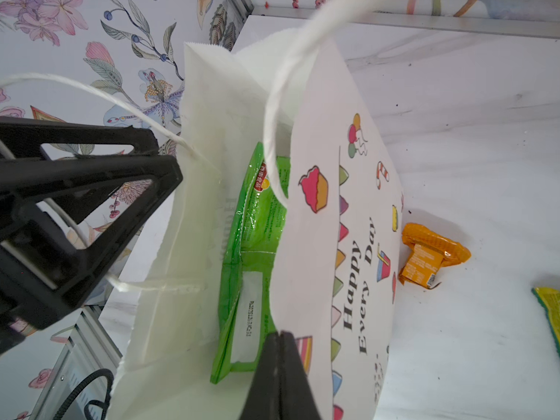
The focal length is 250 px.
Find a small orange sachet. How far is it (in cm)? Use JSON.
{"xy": [437, 251], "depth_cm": 28.7}
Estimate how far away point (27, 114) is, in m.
0.37
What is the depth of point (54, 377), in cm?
55.5
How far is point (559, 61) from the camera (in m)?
0.29
